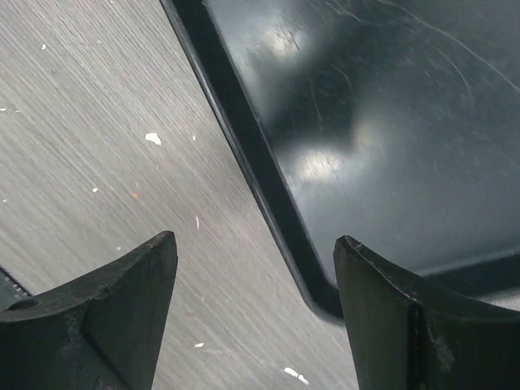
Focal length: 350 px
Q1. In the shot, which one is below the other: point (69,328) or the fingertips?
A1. point (69,328)

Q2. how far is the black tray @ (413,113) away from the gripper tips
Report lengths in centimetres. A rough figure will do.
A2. 12

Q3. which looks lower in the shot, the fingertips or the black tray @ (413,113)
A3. the fingertips

